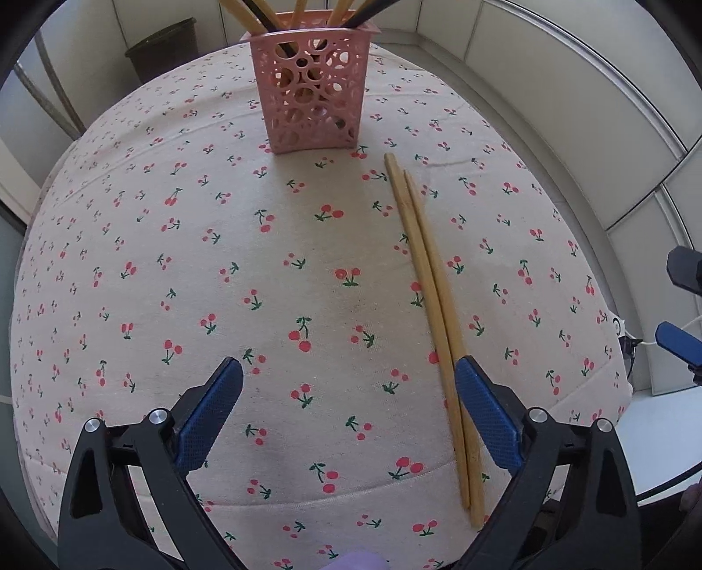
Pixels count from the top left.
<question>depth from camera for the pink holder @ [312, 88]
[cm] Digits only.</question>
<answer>13.4</answer>
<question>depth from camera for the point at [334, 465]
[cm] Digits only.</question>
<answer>11.5</answer>
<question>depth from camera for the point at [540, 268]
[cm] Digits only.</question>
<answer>16.0</answer>
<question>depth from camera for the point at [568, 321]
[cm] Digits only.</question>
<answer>14.6</answer>
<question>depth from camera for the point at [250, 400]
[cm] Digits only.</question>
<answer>12.5</answer>
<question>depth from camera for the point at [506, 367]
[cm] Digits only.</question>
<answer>13.5</answer>
